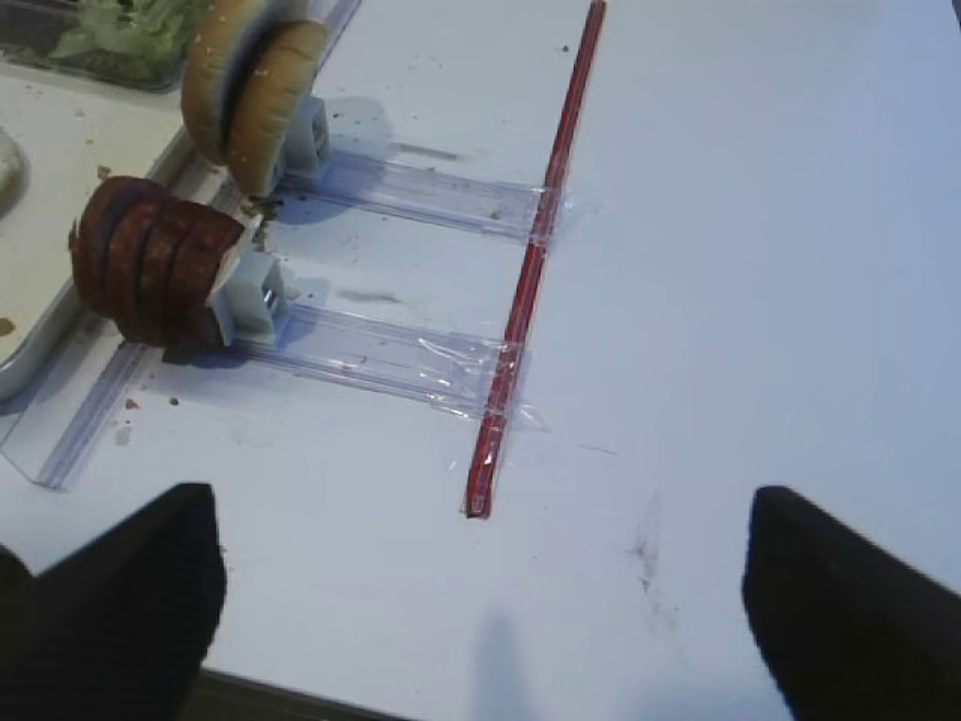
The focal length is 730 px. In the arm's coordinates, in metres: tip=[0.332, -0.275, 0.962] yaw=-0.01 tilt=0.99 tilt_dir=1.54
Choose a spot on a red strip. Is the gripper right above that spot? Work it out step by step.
Red strip: pixel (478, 502)
Spot straight below the gripper: (466, 710)
Gap right in the picture ≈ 0.004 m
Gap up in the picture ≈ 0.076 m
Picture right, in the arm's axes = (cos(yaw), sin(yaw)) = (cos(-0.01), sin(-0.01)) = (1.000, -0.010)
Picture up, in the arm's axes = (-sin(yaw), cos(yaw)) = (0.010, 1.000)
Move = gap right × picture right + gap up × picture up = 0.004 × (1.000, -0.010) + 0.076 × (0.010, 1.000) = (0.005, 0.076) m
Target = tip + move = (0.332, -0.275) + (0.005, 0.076) = (0.337, -0.199) m
Length of the move = √(0.005² + 0.076²) = 0.076 m
Lined up (within 0.02 m)? 0.076 ≥ 0.02, so no
